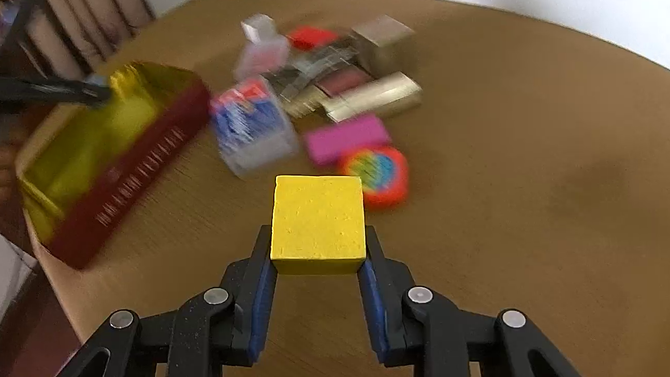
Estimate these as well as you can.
1. Is the yellow block near x=319, y=217 more than 2 centimeters in width?
Yep
2. Estimate the true distance between the yellow block near x=319, y=217 and the brown table near x=551, y=217. Use centimetres.
Approx. 21.6 centimeters
3. Depth reading at the brown table near x=551, y=217 (centimetres)?
Approx. 20.7 centimeters
